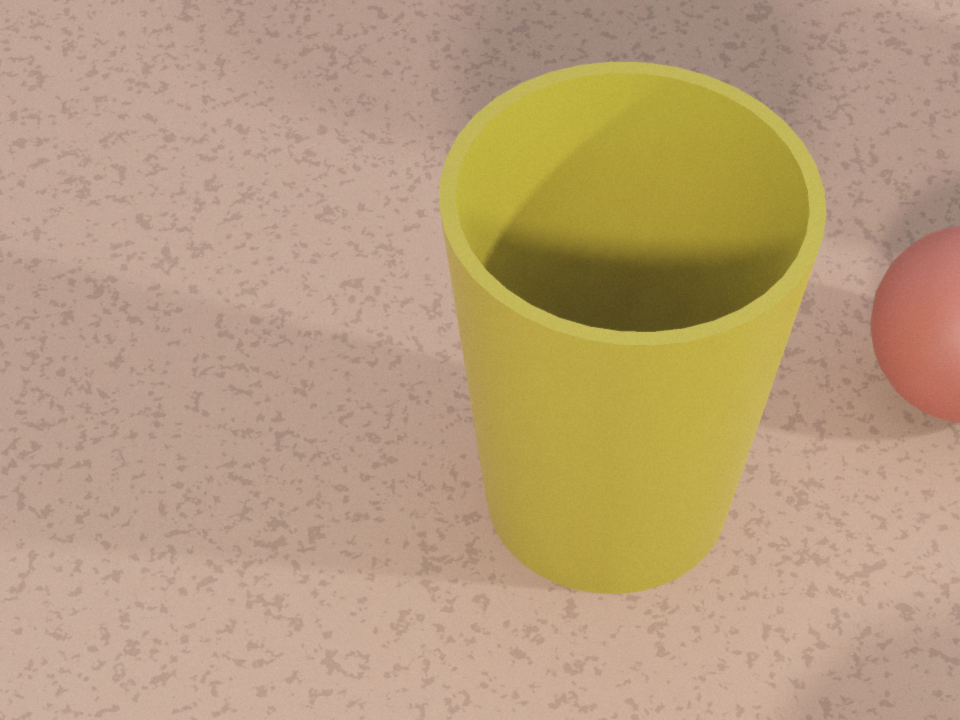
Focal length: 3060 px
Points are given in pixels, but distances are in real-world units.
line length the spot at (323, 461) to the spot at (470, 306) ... 3 inches.
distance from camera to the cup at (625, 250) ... 24 inches.
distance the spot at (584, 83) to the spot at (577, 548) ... 4 inches.
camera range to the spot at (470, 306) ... 21 inches.
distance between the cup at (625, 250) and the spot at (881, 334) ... 2 inches.
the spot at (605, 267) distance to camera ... 24 inches.
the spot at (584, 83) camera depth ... 22 inches.
